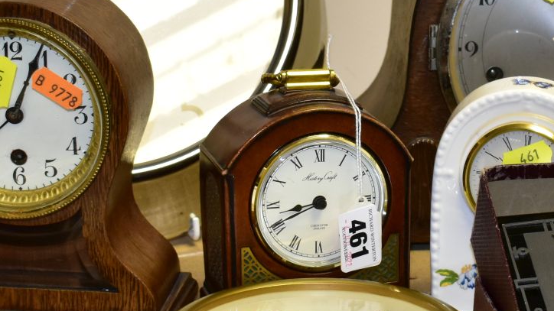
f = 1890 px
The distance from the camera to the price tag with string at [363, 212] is 94.5 centimeters.
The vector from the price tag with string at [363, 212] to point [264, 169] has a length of 5.5 centimeters.
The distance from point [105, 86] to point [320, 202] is 12.1 centimeters.
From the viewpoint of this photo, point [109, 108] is 91.2 centimeters away.
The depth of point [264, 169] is 93.2 centimeters.
